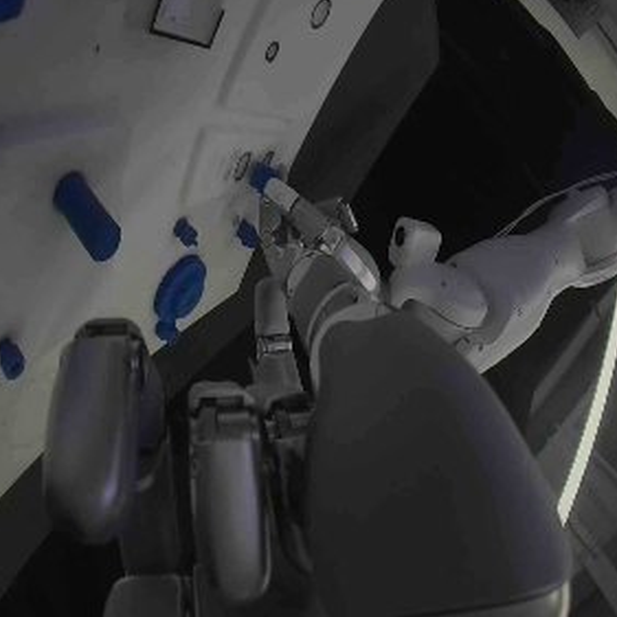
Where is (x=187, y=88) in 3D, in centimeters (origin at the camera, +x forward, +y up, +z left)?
(15.8, 10.8, 7.5)

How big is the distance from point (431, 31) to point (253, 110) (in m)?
0.402

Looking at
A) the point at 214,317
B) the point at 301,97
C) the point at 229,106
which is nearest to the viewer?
the point at 229,106

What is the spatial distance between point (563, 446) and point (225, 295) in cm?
292.5

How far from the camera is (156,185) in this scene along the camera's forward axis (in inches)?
7.27

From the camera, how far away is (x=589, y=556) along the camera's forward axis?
1323 millimetres

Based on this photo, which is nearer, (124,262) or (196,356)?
(124,262)

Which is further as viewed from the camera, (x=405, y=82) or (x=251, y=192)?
(x=405, y=82)

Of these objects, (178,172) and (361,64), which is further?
(361,64)

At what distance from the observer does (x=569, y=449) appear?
1.832 meters

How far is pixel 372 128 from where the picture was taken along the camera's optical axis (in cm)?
51.8

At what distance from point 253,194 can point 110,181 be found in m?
0.182

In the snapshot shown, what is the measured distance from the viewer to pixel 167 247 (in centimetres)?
23.4

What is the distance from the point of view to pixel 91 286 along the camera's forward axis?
162 mm

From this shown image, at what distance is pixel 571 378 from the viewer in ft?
6.323

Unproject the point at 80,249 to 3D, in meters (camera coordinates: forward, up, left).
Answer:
(0.138, 0.029, 0.126)

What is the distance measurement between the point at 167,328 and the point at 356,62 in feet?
1.035

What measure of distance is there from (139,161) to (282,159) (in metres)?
0.179

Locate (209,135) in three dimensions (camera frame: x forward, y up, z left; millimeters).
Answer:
(196, 99, 71)

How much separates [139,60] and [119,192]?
0.057 metres

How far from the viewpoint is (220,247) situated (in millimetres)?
320

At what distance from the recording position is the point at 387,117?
21.43 inches

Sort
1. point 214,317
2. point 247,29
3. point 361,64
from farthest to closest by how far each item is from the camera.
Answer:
point 214,317 > point 361,64 > point 247,29
